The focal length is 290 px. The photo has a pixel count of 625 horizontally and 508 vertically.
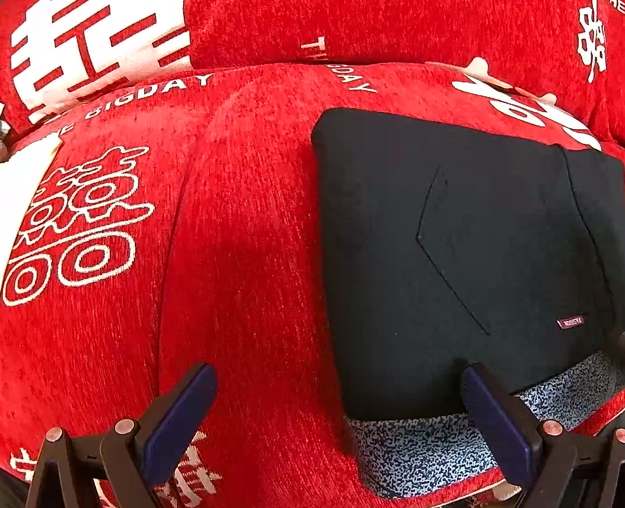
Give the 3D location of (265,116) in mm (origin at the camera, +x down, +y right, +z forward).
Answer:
(-148, -52, 287)

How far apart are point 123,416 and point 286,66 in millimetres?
445

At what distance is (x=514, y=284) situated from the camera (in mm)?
120

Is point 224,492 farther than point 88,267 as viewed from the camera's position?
No

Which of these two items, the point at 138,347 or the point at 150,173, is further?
the point at 150,173

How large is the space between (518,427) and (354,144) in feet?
0.49

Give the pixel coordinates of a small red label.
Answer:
[569,322]

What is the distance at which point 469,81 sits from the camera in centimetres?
36.0

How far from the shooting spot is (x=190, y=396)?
0.09 m

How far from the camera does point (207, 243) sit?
207 mm

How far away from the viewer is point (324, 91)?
31.3cm

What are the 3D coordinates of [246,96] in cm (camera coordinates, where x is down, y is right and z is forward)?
(-20.1, -8.6, 32.8)

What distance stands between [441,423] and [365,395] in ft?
0.11

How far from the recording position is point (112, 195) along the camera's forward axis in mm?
227

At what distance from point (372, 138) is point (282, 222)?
0.09 meters

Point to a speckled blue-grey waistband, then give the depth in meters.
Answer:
(434, 450), 0.092 meters

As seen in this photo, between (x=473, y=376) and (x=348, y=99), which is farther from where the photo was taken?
(x=348, y=99)

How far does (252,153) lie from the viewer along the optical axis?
0.824ft

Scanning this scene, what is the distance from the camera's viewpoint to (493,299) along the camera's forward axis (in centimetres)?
11.6

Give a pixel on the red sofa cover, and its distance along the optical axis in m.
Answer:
[249,222], 0.210 m
